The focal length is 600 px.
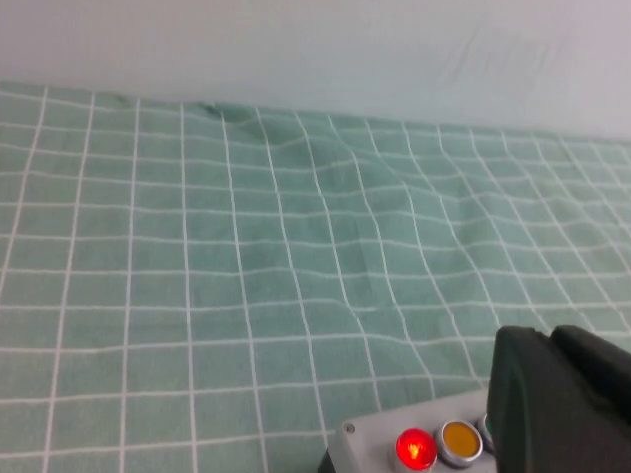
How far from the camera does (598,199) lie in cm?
74.4

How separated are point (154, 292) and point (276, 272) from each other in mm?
109

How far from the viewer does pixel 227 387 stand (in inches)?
18.08

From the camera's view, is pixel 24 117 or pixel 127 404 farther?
pixel 24 117

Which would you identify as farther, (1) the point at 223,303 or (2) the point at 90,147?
(2) the point at 90,147

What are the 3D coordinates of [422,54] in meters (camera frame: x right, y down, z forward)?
(0.127, -0.217, 0.728)

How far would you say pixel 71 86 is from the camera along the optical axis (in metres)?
0.69

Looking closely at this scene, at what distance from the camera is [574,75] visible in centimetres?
79.0

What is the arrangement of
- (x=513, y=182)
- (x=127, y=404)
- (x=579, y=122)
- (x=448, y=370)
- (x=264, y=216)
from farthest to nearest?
(x=579, y=122)
(x=513, y=182)
(x=264, y=216)
(x=448, y=370)
(x=127, y=404)

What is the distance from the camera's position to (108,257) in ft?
1.73

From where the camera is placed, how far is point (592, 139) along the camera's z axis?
84.7cm

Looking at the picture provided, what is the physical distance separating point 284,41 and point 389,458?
48.2 cm

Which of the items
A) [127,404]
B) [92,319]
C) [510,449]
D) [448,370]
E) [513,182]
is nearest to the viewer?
[510,449]

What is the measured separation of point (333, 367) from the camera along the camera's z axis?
48.9 centimetres

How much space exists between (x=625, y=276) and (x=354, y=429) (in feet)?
1.35

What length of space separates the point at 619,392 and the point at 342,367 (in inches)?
16.19

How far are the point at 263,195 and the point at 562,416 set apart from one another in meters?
0.56

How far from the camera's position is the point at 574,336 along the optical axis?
0.11m

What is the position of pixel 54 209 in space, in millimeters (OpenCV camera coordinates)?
(-237, -25, 554)

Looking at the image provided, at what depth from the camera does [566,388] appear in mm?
90

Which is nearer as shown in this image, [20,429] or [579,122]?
[20,429]

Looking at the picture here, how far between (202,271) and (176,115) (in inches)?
9.40

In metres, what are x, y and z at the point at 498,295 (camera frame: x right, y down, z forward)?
(0.177, 0.057, 0.589)
